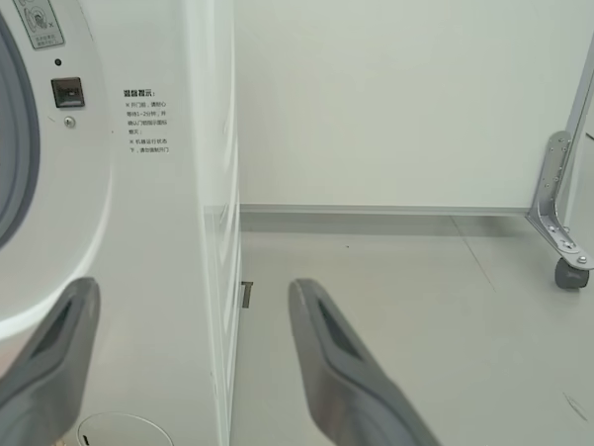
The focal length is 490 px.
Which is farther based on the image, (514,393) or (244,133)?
(244,133)

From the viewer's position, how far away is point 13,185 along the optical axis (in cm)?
35.5

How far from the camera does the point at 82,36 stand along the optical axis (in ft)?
1.03

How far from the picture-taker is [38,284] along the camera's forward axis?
400 millimetres

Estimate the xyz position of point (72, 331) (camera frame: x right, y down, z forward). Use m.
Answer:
(-0.042, 0.020, 0.085)

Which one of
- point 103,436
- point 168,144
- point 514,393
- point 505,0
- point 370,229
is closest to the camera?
point 168,144

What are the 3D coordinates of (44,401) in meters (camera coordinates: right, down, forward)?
(-0.041, 0.029, 0.071)

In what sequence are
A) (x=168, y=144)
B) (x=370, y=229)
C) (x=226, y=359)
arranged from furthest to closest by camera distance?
(x=370, y=229) > (x=226, y=359) > (x=168, y=144)

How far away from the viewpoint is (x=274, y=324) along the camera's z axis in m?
0.83

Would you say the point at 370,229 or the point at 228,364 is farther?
the point at 370,229

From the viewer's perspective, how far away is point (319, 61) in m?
0.91

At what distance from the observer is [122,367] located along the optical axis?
431 mm

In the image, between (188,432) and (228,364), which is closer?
(188,432)

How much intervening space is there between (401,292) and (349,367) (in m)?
0.87

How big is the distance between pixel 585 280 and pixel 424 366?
1.190ft

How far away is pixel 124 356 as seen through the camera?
425mm

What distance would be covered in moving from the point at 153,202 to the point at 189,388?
0.656 feet

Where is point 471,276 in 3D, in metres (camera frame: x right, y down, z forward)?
(0.317, 0.103, 1.004)

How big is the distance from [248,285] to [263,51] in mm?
418

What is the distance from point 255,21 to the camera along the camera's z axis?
34.38 inches

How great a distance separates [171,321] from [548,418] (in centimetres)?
54.9

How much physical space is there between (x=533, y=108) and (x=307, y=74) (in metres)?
0.39

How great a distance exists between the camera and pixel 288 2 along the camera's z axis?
86.2 cm
